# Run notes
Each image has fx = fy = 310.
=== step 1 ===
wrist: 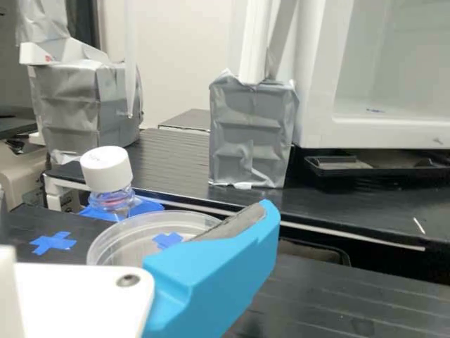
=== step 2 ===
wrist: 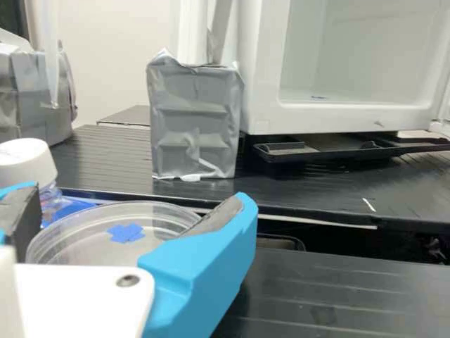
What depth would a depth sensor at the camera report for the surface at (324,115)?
About 15.0 inches.
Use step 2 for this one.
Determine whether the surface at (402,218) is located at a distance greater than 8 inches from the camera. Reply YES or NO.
YES.
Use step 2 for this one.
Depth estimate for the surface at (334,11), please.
About 24.5 inches.
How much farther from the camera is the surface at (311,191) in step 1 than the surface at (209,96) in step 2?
1.9 inches.
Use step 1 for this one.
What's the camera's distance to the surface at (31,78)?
About 15.2 inches.
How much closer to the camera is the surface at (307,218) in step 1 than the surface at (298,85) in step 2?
14.8 inches.
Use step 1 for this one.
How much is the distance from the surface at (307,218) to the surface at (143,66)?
About 45.1 inches.
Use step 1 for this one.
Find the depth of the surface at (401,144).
About 15.7 inches.
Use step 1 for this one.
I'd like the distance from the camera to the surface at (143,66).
About 49.4 inches.
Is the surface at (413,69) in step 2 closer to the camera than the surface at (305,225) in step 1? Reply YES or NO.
NO.
